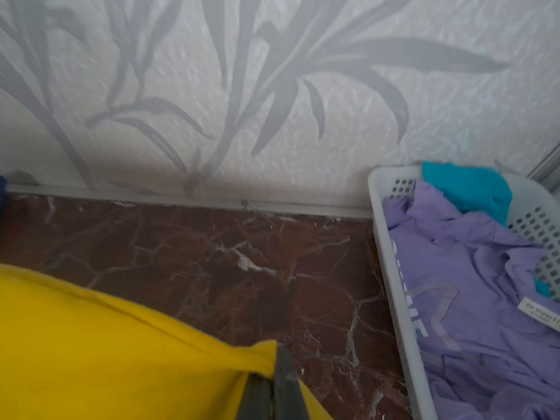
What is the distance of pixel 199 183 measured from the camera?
1.676 feet

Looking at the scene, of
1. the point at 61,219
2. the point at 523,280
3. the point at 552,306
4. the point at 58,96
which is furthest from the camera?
the point at 61,219

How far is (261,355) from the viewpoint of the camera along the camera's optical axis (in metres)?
0.086

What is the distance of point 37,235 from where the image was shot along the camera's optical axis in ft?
1.429

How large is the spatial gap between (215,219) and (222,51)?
25.5 cm

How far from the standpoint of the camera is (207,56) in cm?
34.6

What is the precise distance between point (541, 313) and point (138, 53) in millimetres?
586

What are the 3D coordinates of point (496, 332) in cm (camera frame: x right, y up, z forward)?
(25.5, -13.6, 32.1)

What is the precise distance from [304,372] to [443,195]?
1.002 feet

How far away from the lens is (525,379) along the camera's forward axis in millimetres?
294

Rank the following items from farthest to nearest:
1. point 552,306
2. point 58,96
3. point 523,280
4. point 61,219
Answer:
point 61,219
point 58,96
point 523,280
point 552,306

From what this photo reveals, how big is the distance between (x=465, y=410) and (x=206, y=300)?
0.313 m

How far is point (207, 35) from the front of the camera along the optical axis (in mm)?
329

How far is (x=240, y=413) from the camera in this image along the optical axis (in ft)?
0.213

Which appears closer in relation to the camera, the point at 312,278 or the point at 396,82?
the point at 396,82

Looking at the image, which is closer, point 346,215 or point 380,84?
point 380,84

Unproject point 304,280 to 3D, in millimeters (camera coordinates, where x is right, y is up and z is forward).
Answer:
(37, -104, 415)

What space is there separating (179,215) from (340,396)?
36.5cm

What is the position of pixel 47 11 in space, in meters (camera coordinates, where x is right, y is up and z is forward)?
(-0.287, 0.230, 0.312)

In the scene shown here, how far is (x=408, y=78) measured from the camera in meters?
0.359

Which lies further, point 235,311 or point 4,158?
point 4,158

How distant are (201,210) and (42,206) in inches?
11.82

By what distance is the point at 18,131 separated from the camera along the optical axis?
17.20 inches
